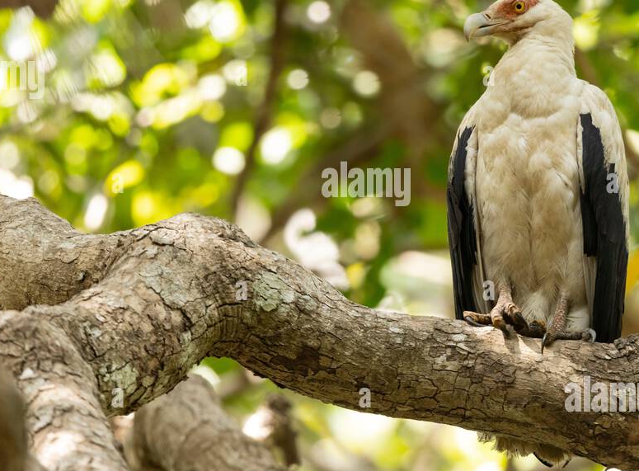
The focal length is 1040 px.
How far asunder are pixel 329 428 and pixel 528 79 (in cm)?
604

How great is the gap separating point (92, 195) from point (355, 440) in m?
7.07

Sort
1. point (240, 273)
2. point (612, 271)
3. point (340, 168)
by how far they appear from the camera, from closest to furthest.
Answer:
1. point (240, 273)
2. point (612, 271)
3. point (340, 168)

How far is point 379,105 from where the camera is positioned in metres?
8.66

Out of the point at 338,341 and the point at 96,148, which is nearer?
the point at 338,341

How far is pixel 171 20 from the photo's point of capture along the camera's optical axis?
2.38 m

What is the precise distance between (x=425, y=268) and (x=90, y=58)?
9.43 m

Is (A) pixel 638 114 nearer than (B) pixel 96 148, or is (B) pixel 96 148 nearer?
(A) pixel 638 114

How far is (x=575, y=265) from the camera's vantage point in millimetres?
5079

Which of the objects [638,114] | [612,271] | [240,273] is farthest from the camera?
[638,114]

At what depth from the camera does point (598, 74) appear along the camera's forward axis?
7.10 metres

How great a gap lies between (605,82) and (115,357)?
4.97 m

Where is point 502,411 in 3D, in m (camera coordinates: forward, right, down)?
(3.64, 0.64, 0.62)

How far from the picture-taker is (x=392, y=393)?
356cm

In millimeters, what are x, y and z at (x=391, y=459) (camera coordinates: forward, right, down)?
(12960, 897, 2799)

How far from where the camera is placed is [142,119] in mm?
8595

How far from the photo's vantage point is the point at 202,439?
209 inches

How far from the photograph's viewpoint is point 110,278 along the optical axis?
3251 mm

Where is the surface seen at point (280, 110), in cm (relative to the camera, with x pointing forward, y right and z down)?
(972, -36, -117)

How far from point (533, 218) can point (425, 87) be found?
3562 millimetres

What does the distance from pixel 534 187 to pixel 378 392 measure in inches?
74.4

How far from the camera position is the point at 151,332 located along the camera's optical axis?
10.1 feet
